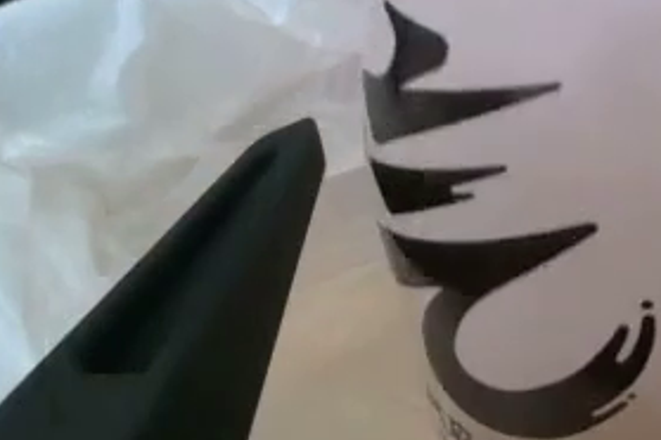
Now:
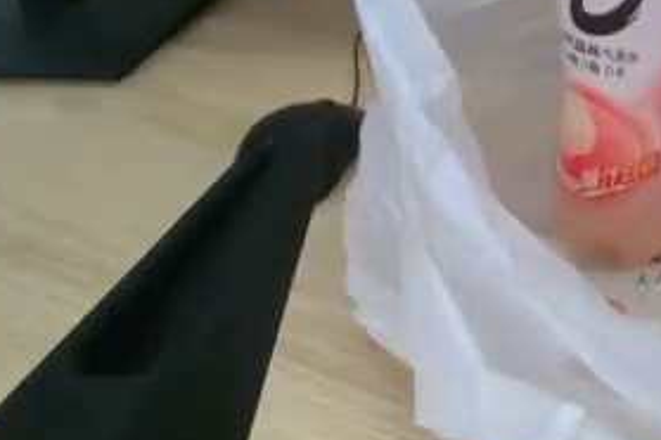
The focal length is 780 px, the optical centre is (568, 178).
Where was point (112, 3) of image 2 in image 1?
out of view
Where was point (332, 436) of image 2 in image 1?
out of view
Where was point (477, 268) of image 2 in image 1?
out of view
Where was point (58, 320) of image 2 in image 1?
out of view
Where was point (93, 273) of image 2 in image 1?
out of view
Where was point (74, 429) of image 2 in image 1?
on the gripper
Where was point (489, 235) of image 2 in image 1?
out of view
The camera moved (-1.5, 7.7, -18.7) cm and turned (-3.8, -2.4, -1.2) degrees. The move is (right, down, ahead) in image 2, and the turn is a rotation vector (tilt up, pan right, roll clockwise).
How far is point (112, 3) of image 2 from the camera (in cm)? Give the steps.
In image 1: out of view, so can't triangulate
Depth ~ 56.8 cm
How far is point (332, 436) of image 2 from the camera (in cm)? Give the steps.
In image 1: out of view, so can't triangulate
Depth ~ 28.4 cm
